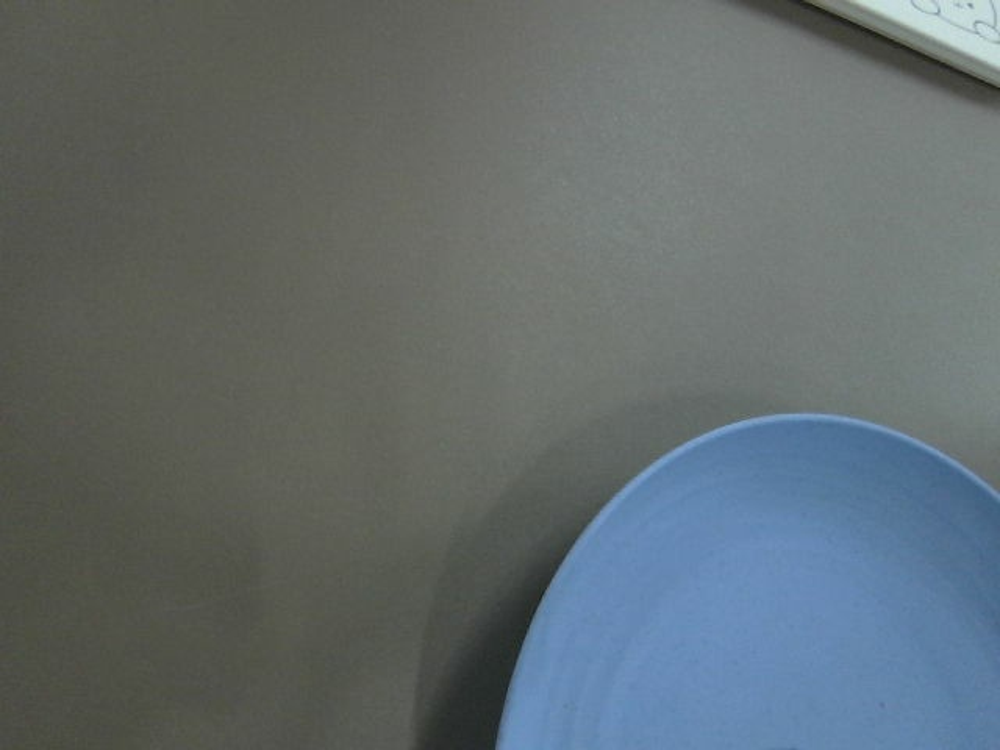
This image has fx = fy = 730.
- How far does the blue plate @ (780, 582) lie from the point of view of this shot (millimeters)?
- About 241 mm
